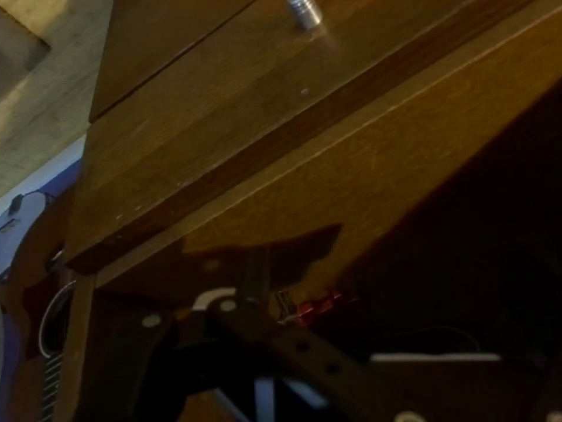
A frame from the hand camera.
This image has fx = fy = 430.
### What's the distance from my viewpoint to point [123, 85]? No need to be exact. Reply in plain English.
Looks like 31 centimeters.

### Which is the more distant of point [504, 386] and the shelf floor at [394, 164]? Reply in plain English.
The shelf floor at [394, 164].

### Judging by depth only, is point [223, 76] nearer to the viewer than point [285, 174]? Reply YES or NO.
NO

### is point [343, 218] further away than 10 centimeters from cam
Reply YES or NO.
YES

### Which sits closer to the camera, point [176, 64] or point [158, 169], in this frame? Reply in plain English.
Going with point [158, 169].

